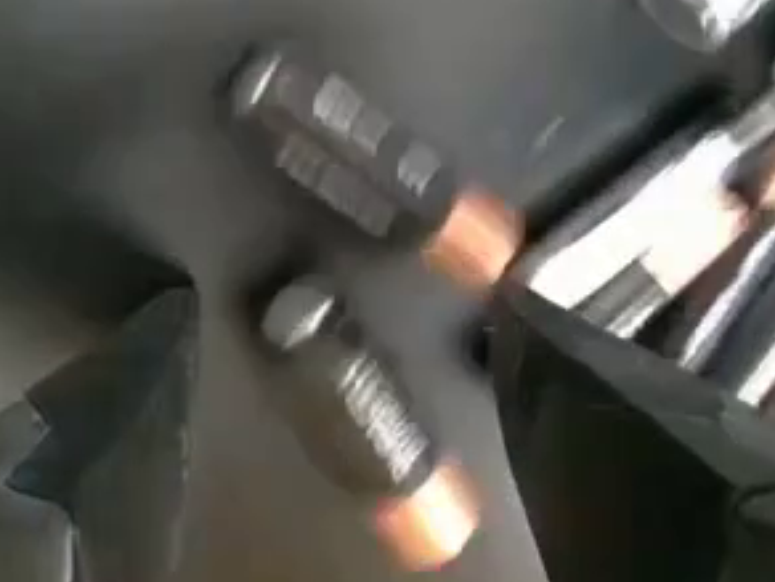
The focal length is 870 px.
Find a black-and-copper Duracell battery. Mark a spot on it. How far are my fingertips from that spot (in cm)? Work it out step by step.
Where the fingertips would meet: at (343, 330), depth: about 10.9 cm
Black-and-copper Duracell battery: at (370, 445), depth: about 11.7 cm
Forward = object depth - fingertip depth = 11.7 - 10.9 = 0.8 cm
Right of the fingertips: about 0.4 cm
Down from the fingertips: about 1.7 cm
Straight-line distance = sqrt(forward^2 + right^2 + down^2) = sqrt(0.8^2 + 0.4^2 + 1.7^2) = 1.9 cm
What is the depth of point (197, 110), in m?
0.097
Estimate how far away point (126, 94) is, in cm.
9.4
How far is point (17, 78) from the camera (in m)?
0.089
